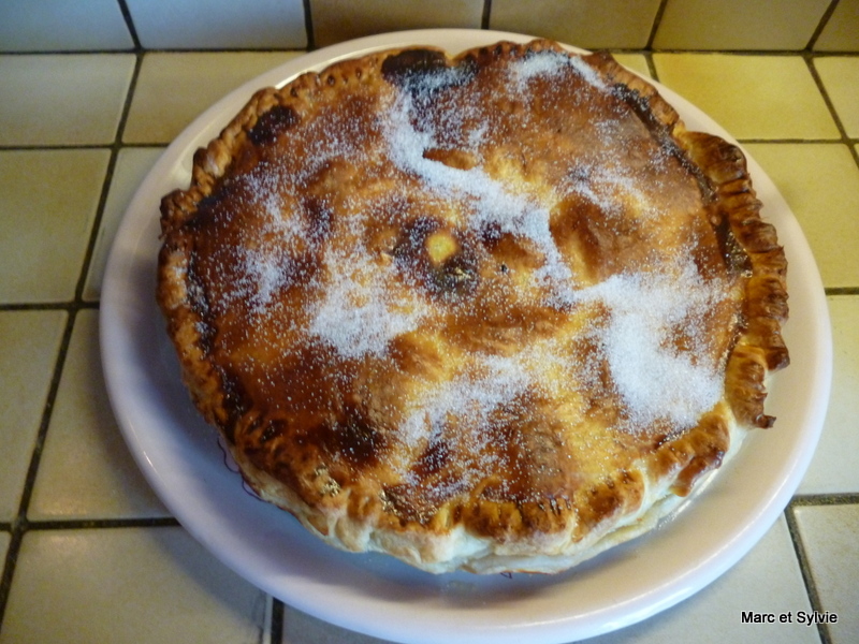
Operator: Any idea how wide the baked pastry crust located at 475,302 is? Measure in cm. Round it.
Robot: 26 cm.
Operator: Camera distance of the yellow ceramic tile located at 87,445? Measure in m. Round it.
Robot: 0.41 m.
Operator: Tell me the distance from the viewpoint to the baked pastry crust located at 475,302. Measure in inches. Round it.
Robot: 15 in.
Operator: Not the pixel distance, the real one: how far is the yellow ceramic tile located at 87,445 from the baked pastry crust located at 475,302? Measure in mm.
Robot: 185 mm.
